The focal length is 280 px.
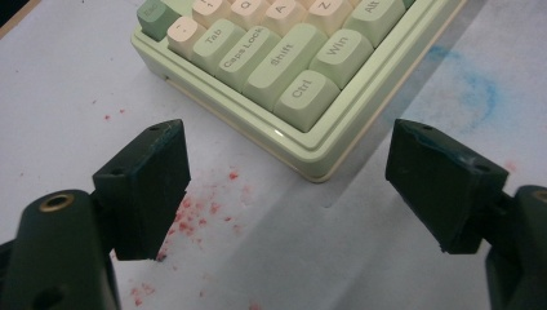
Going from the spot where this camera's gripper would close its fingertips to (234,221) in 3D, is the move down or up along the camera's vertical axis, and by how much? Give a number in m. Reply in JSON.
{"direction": "down", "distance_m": 0.035}

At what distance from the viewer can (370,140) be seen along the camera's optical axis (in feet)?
0.401

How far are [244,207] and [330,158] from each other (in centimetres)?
4.6

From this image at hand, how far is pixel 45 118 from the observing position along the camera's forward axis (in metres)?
0.209

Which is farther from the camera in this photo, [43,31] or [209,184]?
[43,31]

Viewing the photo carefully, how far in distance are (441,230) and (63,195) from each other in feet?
0.333

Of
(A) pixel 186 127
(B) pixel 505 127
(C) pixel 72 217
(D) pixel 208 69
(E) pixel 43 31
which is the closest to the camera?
(C) pixel 72 217

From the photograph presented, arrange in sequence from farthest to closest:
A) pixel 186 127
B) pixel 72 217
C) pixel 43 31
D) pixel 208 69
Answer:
1. pixel 43 31
2. pixel 186 127
3. pixel 208 69
4. pixel 72 217

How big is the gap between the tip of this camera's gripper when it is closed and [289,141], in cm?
0.4

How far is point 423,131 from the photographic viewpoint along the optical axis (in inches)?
3.40

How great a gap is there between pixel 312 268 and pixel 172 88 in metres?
0.136

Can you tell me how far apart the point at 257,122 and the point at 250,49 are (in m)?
0.034

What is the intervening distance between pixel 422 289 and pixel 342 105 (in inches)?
2.79

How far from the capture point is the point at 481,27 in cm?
12.7

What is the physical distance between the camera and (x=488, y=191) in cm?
6.9

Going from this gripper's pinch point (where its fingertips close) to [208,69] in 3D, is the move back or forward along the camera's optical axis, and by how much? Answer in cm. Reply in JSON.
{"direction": "forward", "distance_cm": 2.5}

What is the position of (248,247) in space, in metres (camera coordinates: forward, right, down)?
(0.120, -0.011, 0.039)

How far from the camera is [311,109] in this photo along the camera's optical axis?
107 millimetres

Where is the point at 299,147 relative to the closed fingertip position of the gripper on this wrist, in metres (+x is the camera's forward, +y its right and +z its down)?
(0.001, 0.005, 0.002)

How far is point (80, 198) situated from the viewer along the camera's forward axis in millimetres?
70

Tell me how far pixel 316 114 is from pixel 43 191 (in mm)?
180

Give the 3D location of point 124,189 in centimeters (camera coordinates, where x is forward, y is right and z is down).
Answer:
(6.8, -3.7, 0.8)

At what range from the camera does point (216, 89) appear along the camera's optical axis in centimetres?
13.0

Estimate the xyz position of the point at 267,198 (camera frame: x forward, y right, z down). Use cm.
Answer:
(12.7, -0.3, 1.9)

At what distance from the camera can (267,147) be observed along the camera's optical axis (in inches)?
5.16

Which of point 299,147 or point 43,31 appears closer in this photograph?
point 299,147

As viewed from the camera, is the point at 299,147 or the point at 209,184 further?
the point at 209,184
